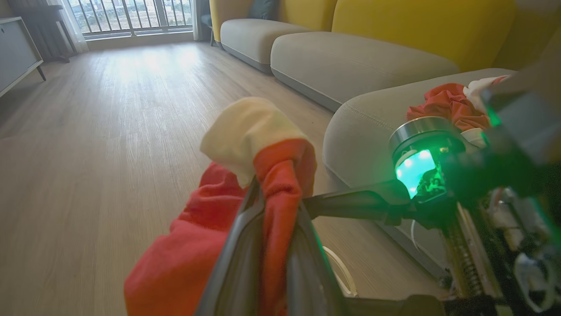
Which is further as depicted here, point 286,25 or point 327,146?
point 286,25

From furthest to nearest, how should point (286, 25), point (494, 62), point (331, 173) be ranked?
1. point (286, 25)
2. point (494, 62)
3. point (331, 173)

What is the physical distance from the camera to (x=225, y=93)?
62.15 inches

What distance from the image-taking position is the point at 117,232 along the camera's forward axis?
664mm

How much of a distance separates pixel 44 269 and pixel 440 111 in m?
1.112

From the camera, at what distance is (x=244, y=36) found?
197.0 cm

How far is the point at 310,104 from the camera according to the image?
1429 millimetres

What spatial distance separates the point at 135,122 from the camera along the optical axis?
122.5 cm

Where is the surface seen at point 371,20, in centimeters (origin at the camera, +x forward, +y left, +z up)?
(141.0, -62.3, 88.2)

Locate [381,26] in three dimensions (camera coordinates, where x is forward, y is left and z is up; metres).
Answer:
(1.354, -0.664, 0.809)

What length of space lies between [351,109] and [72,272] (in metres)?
0.901

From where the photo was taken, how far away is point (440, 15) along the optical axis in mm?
1058

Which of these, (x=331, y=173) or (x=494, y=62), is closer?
(x=331, y=173)

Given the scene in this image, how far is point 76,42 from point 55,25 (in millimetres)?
324

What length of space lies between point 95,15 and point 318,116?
3.342m

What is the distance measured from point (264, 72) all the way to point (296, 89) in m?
0.551

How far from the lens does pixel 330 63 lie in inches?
46.17

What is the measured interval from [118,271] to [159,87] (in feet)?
4.788

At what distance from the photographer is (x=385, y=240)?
25.72 inches

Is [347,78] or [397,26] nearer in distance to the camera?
[347,78]

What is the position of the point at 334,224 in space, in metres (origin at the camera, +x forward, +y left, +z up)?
(0.698, -0.183, -0.236)

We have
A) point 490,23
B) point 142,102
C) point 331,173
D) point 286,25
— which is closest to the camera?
point 331,173

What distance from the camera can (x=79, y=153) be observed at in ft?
3.212
